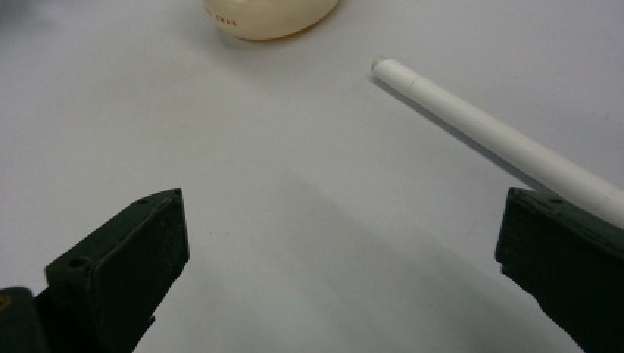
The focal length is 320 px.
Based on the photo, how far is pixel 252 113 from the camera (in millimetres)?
185

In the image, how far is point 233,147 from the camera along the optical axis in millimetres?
175

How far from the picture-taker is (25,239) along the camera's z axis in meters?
0.171

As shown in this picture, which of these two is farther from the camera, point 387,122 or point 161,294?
point 387,122

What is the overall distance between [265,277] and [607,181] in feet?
0.463

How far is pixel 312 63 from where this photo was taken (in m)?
0.197

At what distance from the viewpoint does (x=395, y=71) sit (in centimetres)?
16.6

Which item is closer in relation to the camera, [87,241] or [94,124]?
[87,241]

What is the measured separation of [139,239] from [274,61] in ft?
0.535

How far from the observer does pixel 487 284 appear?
117mm

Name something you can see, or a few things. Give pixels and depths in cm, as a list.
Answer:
- long white pen (499, 144): 14.1 cm
- cream cup (268, 18): 19.3 cm

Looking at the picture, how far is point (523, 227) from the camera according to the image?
7.8 centimetres

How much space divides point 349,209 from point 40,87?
26.0 cm

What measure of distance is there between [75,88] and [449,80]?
0.256 metres

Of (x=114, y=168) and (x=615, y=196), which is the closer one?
(x=615, y=196)

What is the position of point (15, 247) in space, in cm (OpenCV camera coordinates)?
(-15.7, 3.8, 16.9)

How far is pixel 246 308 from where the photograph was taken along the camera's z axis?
13.0cm

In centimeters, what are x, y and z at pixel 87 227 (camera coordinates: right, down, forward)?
(-11.7, 2.7, 16.6)
